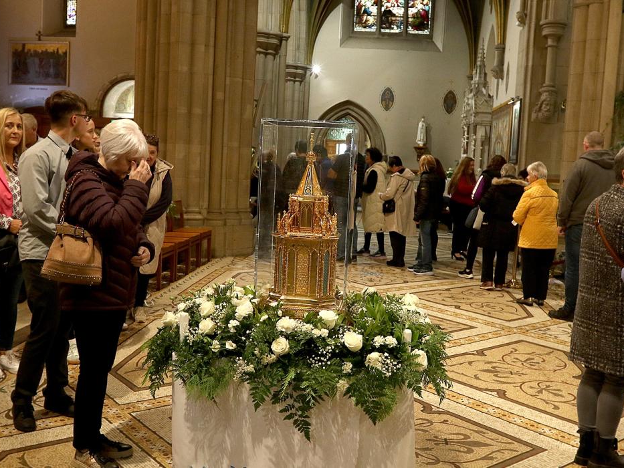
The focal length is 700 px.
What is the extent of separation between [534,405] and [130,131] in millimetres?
3019

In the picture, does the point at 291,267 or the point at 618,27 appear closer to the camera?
the point at 291,267

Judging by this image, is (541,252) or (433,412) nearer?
(433,412)

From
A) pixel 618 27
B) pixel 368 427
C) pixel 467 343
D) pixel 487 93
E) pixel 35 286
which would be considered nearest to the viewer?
pixel 368 427

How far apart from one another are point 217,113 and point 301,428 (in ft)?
25.8

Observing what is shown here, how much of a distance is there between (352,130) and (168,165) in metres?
2.62

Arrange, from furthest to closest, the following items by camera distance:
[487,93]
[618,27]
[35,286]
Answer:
[487,93], [618,27], [35,286]

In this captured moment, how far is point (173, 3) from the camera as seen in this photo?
30.9 feet

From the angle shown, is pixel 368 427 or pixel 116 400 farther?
pixel 116 400

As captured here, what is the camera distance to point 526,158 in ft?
43.3

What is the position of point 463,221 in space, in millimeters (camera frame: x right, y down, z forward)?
(2317, -190, 10686)

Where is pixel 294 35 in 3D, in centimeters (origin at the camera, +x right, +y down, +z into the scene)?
(-62, -702, 2460)

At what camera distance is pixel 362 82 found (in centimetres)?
2610

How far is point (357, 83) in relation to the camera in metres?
26.1

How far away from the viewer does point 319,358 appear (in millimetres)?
2799

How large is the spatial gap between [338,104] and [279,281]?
23.5 m

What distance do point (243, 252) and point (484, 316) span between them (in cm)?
445

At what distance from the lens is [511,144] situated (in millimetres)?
14884

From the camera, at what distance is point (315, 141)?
3.15m

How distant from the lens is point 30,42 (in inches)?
642

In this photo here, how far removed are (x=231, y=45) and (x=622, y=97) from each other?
220 inches

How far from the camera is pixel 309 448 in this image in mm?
2758

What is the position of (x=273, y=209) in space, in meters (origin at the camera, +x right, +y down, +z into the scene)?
(-0.18, -0.11, 3.22)
